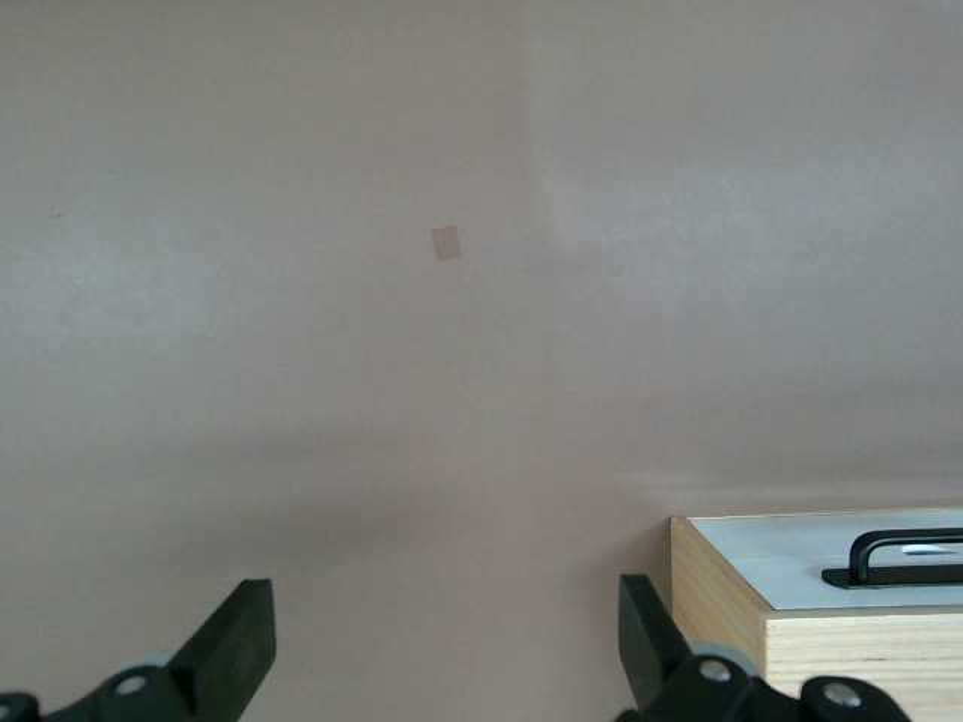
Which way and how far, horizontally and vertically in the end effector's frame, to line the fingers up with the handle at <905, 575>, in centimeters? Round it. Right by 30 centimeters / down by 10 centimeters.
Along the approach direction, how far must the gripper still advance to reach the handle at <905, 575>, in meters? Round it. Roughly 0.23 meters.
